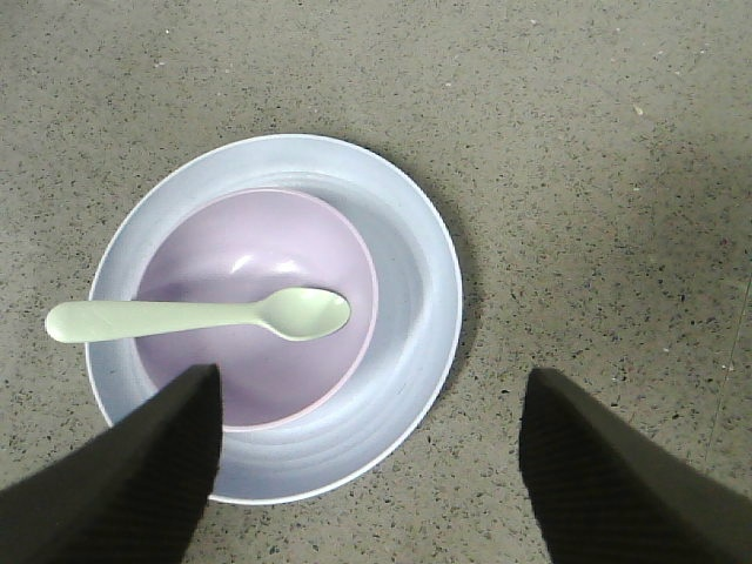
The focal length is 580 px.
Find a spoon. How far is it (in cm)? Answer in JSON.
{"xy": [301, 314], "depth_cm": 33.6}
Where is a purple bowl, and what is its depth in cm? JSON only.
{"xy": [254, 243], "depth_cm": 35.6}
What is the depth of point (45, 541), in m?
0.06
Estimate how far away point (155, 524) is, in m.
0.09
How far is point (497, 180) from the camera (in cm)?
37.7
